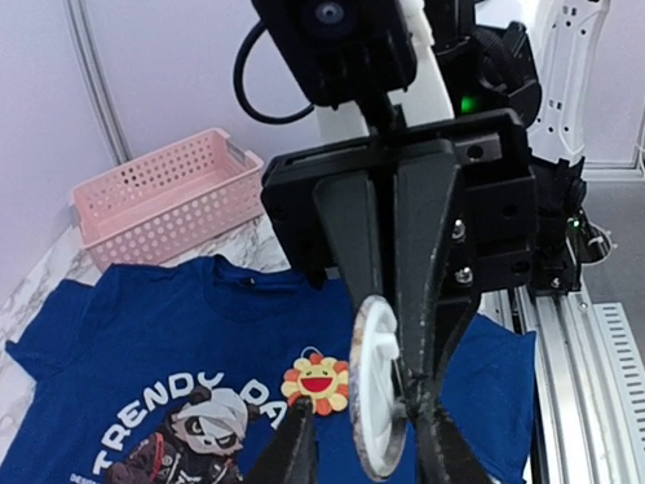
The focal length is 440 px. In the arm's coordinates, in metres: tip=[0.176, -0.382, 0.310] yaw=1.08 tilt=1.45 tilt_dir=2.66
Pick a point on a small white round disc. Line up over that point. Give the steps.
Small white round disc: pixel (379, 427)
Where the gripper would land: (367, 416)
Gap right in the image ~ 0.003 m
Gap up in the image ~ -0.006 m
Image right, in the arm's axes = (cos(yaw), sin(yaw)) = (cos(1.08), sin(1.08)) = (0.471, 0.882)
Image up, in the arm's axes = (-sin(yaw), cos(yaw)) = (-0.882, 0.471)
Move = gap right * image right + gap up * image up = 0.003 * (0.471, 0.882) + (-0.006) * (-0.882, 0.471) = (0.007, 0.000) m
New position = tip + move = (0.176, -0.382) + (0.007, 0.000) = (0.183, -0.382) m
Length of the move = sqrt(0.007**2 + 0.000**2) = 0.007 m
Lined up already (within 0.02 m)? 0.007 < 0.02, so yes
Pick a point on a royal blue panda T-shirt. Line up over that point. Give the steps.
Royal blue panda T-shirt: pixel (169, 370)
Where the gripper would land: (367, 416)
Gap right in the image ~ -0.233 m
Gap up in the image ~ 0.199 m
Image right, in the arm's axes = (cos(yaw), sin(yaw)) = (cos(1.08), sin(1.08)) = (0.471, 0.882)
Image up, in the arm's axes = (-sin(yaw), cos(yaw)) = (-0.882, 0.471)
Move = gap right * image right + gap up * image up = -0.233 * (0.471, 0.882) + 0.199 * (-0.882, 0.471) = (-0.285, -0.112) m
New position = tip + move = (0.176, -0.382) + (-0.285, -0.112) = (-0.109, -0.494) m
Length of the move = sqrt((-0.285)**2 + (-0.112)**2) = 0.306 m
Lined up already (within 0.02 m)? 0.306 >= 0.02, so no
